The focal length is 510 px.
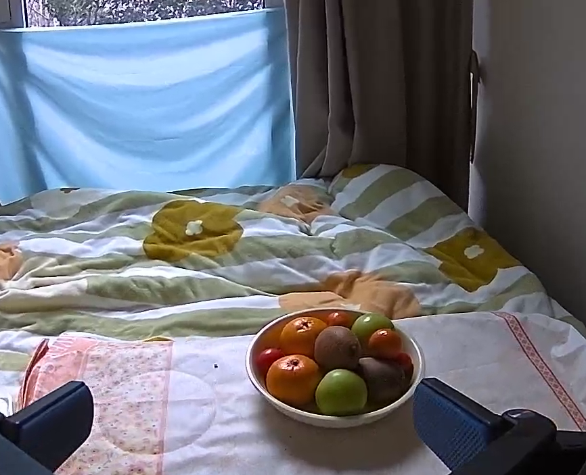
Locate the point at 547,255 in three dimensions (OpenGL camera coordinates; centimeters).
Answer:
(73.2, -4.2, -132.2)

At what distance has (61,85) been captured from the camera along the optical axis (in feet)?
5.278

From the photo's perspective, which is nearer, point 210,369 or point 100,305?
point 210,369

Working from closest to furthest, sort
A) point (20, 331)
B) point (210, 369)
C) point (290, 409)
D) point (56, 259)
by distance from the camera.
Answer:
point (290, 409), point (210, 369), point (20, 331), point (56, 259)

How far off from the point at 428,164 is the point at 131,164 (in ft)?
3.483

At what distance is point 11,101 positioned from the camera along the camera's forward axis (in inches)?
62.50

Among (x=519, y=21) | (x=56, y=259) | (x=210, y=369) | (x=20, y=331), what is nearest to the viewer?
(x=210, y=369)

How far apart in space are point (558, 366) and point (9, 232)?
4.672ft

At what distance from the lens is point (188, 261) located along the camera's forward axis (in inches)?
46.40

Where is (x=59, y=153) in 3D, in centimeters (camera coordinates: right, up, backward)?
(-84.7, 32.2, -169.7)

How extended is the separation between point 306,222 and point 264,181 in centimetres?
53.2

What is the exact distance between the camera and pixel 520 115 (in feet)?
4.557

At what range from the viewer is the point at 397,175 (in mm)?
1452

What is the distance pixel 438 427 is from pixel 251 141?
1.748 m

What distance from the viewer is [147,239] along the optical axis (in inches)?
49.88

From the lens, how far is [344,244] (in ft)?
3.936

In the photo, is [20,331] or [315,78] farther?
[315,78]

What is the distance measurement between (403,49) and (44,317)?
4.292ft

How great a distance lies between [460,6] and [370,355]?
1398 mm

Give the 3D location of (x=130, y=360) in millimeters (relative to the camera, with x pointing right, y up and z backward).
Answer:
(-204, -155, -601)

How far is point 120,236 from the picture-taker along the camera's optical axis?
1.280 metres

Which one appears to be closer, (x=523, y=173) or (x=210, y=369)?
(x=210, y=369)

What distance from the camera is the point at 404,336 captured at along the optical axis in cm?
59.3
